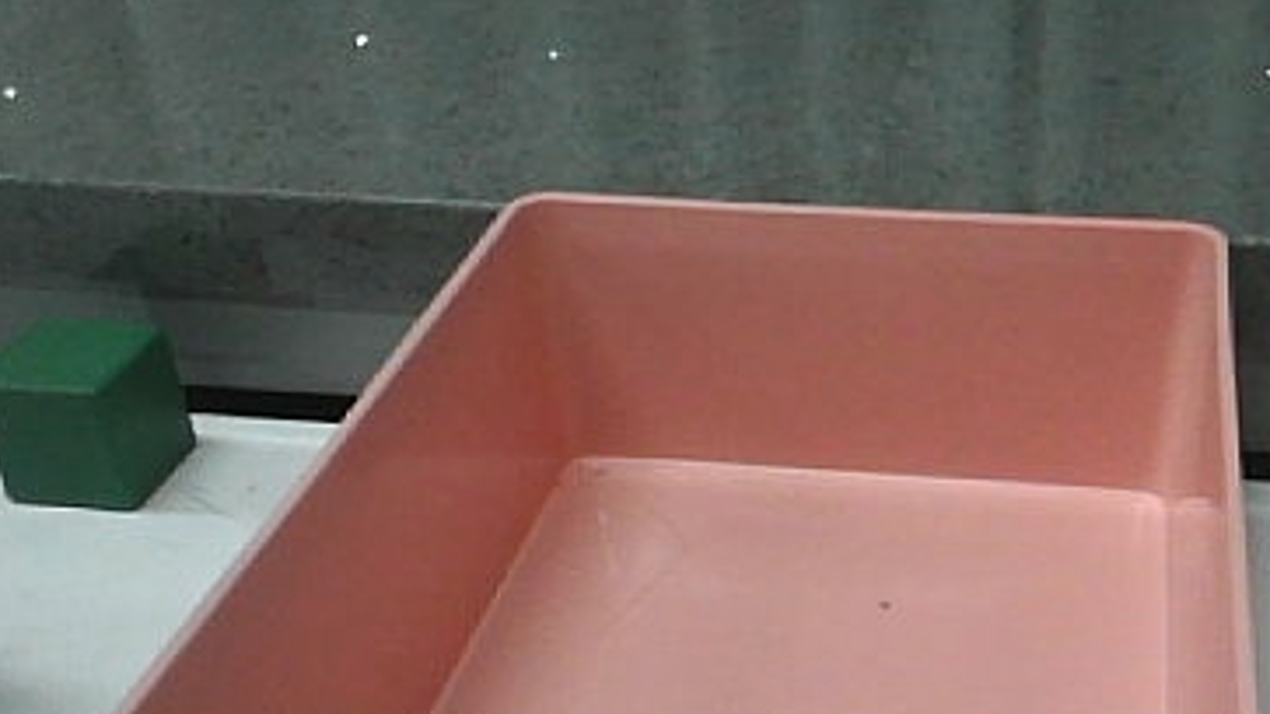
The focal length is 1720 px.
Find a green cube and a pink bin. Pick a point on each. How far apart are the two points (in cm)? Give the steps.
Green cube: at (82, 404), depth: about 58.3 cm
Pink bin: at (750, 544), depth: about 58.0 cm
Offset in the image plane: about 22.9 cm
Depth offset = 58.3 - 58.0 = 0.3 cm
Straight-line distance = sqrt(offset in the image plane^2 + depth offset^2) = sqrt(22.9^2 + 0.3^2) = 22.9 cm
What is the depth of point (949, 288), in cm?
56.9
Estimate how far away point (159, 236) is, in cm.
61.9
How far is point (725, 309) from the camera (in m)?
0.58
